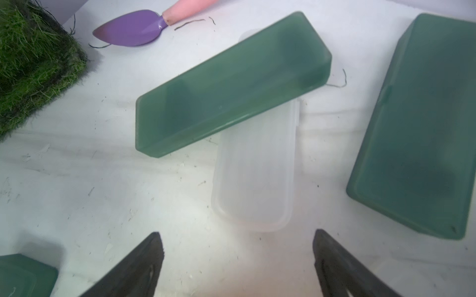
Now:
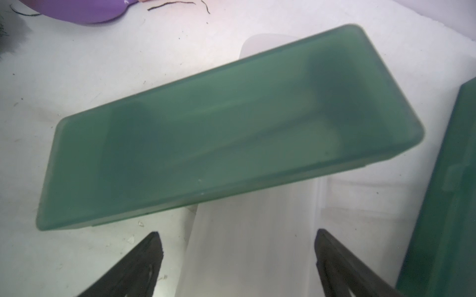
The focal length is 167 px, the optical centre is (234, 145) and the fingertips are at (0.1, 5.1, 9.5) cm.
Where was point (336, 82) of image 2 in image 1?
[292, 47]
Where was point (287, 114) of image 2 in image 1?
[266, 69]
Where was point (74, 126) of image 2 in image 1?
[147, 99]
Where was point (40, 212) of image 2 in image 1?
[136, 143]
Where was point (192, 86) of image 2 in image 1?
[210, 65]
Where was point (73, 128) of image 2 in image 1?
[146, 100]
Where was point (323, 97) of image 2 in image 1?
[286, 56]
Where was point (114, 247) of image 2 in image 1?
[172, 170]
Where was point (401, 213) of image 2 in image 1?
[355, 127]
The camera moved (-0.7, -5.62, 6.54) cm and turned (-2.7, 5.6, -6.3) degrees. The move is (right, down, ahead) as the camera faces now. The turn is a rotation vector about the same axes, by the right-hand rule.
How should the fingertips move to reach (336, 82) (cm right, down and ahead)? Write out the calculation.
In image 1: (292, 47)
Lens distortion: small
With the camera's turn undone = (292, 47) rotated by (2.7, -5.6, 6.3) degrees = (286, 46)
Parallax in x = 286 - 336 = -50 px
Pixels from centre = 286 - 234 = 52 px
Depth = (focal length * move right - pixels from centre * move ahead) / parallax = (167 * (-0.7) - 52 * 6.54) / (-50) = (-116.9 - 340.08) / (-50) = -456.98 / (-50) = 9.1 cm
Right of the camera ~ 5.5 cm
Down from the camera ~ -3.2 cm
Offset = (right, down, depth) - fingertips = (5.5, -3.2, 9.1) - (0.1, 5.1, 9.5) = (5.4, -8.3, -0.4) cm
Would closing now pinch that exact spot? no
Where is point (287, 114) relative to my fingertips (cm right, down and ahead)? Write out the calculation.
In image 1: (266, 69)
Lens distortion: small, but non-square pixels can throw off triangulation
Depth by eye ~ 9.2 cm
Right of the camera = (x - centre x) * depth / focal length = (287 - 234) * 9.2 / 167 = 2.9 cm
Down from the camera = (y - centre y) * depth / focal length = (114 - 145) * 9.2 / 167 = -1.7 cm
Offset = (right, down, depth) - fingertips = (2.9, -1.7, 9.2) - (0.1, 5.1, 9.5) = (2.8, -6.8, -0.3) cm
Would closing now pinch that exact spot? no
